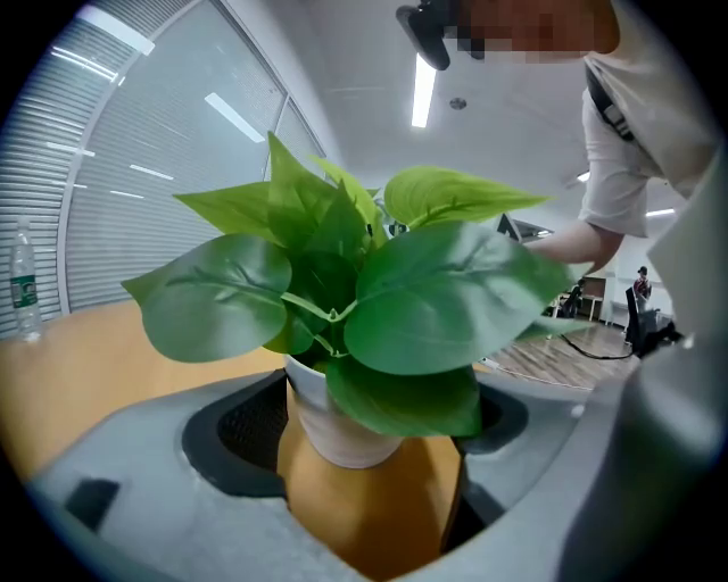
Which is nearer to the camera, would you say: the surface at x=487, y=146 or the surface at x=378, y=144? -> the surface at x=487, y=146
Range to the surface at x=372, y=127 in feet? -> 7.3 feet
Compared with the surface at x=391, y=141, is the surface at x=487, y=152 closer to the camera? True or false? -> true
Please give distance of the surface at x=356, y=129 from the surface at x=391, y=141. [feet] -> 2.2 feet
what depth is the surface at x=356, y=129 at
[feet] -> 7.5 feet
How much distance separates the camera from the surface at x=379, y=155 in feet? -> 9.2 feet
